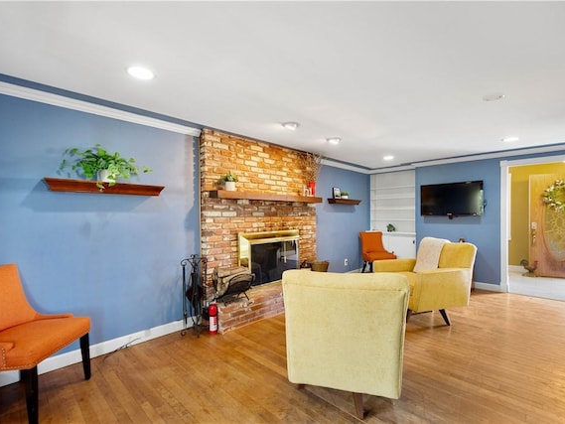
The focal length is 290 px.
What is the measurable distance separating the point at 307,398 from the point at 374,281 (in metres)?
1.04

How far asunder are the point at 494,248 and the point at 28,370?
19.6 ft

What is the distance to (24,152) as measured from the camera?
226 cm

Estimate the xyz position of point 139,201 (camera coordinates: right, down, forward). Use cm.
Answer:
(-144, -11, 288)

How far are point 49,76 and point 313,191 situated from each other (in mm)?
3463

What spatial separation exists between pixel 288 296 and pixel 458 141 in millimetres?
3653

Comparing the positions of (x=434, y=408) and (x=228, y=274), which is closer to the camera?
(x=434, y=408)

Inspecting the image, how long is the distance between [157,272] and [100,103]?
1.71m

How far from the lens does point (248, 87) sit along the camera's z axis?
2338mm

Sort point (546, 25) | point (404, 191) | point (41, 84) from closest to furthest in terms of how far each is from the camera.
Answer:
1. point (546, 25)
2. point (41, 84)
3. point (404, 191)

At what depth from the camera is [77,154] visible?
98.8 inches

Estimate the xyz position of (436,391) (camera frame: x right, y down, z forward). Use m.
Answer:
(1.11, 1.30, 2.08)

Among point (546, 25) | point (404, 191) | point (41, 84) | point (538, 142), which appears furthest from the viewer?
point (404, 191)

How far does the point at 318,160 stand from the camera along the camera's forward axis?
4845mm

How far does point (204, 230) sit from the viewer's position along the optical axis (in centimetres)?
334

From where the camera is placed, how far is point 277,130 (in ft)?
11.5

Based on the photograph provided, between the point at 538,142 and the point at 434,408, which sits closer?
the point at 434,408

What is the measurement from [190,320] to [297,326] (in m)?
1.92

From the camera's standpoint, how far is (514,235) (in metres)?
6.20

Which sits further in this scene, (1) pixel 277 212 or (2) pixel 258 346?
(1) pixel 277 212

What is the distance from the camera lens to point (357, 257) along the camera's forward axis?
238 inches

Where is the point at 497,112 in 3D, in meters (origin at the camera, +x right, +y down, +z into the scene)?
(2.18, -1.01, 2.93)

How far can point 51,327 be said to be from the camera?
1998mm
